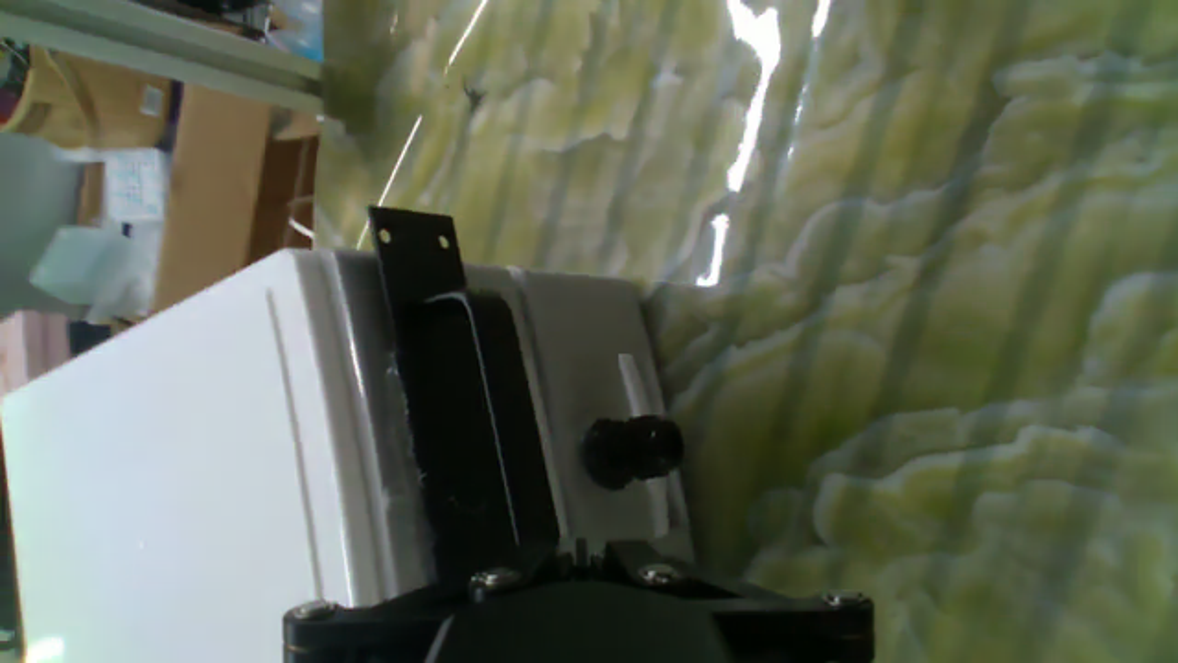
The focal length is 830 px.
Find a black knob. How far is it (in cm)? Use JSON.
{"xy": [632, 450], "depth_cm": 32.9}
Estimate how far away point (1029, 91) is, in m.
0.323
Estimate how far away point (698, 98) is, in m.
0.405
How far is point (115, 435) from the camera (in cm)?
32.2
